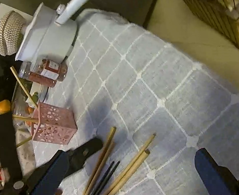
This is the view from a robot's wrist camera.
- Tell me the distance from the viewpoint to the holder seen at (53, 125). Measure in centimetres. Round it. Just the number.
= 33
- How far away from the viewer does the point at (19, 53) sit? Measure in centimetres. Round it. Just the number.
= 44
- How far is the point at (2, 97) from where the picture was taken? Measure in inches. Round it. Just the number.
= 25
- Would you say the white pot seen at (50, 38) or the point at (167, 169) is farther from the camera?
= white pot seen at (50, 38)
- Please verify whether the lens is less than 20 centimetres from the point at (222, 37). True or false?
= false
